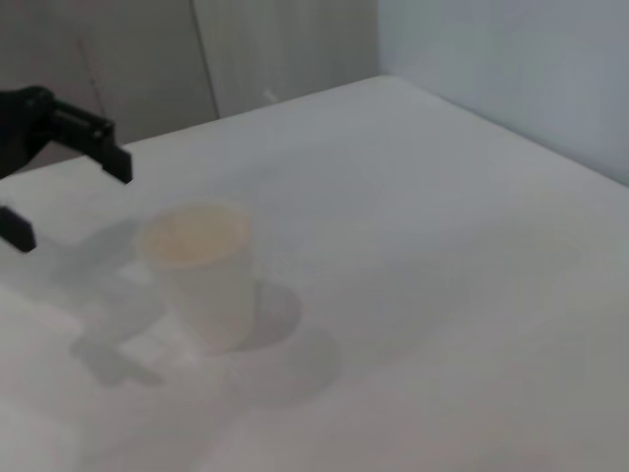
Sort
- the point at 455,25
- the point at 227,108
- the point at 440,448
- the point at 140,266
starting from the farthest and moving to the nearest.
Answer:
the point at 227,108 → the point at 455,25 → the point at 140,266 → the point at 440,448

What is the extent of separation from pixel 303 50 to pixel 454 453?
47.89 inches

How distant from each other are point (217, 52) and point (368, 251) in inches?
62.64

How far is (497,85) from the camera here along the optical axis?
634mm

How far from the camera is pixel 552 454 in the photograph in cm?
32.3

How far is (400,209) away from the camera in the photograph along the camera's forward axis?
532 mm

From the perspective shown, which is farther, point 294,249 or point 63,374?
point 294,249

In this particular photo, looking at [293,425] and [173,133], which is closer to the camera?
[293,425]

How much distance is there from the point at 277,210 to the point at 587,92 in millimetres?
302

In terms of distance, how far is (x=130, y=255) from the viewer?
505 millimetres

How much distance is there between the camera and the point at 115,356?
40.8 cm

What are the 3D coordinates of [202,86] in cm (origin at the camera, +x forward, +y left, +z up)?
(205.3, 40.6, 52.1)

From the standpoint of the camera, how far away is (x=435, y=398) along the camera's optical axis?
35.9cm

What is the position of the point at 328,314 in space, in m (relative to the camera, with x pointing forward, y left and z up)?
(0.427, -0.005, -0.055)

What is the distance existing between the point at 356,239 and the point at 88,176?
0.31 metres

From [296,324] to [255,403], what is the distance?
2.79 inches

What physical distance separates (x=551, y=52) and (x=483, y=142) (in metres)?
0.11

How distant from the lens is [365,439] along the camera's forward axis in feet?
1.11

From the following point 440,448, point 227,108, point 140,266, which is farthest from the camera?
point 227,108

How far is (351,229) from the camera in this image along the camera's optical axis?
1.683 ft

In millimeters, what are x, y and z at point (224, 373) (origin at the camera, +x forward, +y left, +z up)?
(387, 63, -88)

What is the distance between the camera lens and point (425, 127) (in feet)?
2.18
